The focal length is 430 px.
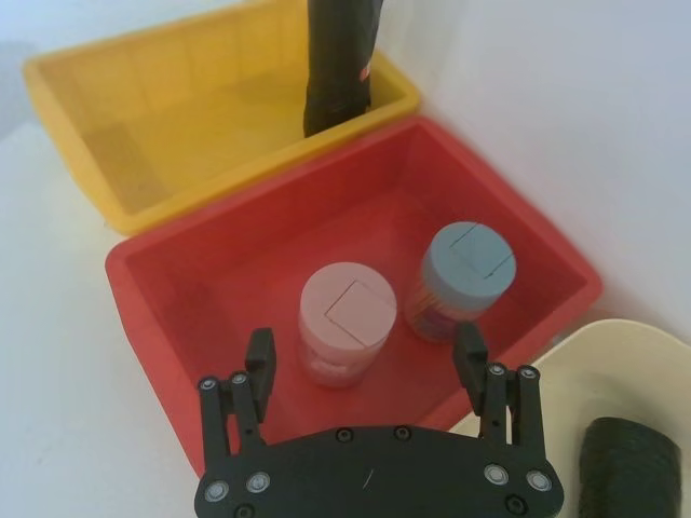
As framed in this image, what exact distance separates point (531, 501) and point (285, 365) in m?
0.198

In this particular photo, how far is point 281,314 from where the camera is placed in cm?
29.4

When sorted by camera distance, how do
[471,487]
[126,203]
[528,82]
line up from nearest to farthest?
[471,487], [528,82], [126,203]

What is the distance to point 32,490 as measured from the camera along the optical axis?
0.772 feet

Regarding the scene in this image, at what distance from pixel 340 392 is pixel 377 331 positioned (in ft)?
0.273

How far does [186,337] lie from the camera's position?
277mm

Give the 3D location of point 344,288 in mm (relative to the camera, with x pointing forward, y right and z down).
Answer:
(217, -1, 15)

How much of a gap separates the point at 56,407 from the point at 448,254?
0.251 metres

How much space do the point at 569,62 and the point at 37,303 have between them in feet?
1.185

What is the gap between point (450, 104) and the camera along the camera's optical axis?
30.9cm

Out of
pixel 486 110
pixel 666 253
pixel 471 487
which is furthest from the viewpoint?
pixel 486 110

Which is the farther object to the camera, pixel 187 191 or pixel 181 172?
pixel 181 172

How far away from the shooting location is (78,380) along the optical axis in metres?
0.262

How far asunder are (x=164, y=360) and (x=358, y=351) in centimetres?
9.4

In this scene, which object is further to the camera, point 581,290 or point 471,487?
point 581,290

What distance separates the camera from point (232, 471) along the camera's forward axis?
0.353 ft

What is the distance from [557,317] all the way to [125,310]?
23.2 cm

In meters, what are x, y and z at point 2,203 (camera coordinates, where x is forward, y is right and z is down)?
(0.318, -0.261, -0.042)

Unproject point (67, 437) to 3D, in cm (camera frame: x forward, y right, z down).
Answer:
(24.8, -16.6, 10.6)

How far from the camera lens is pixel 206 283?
0.970ft

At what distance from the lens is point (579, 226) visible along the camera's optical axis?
0.265 metres

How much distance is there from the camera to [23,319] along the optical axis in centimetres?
27.7

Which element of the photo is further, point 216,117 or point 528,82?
point 216,117
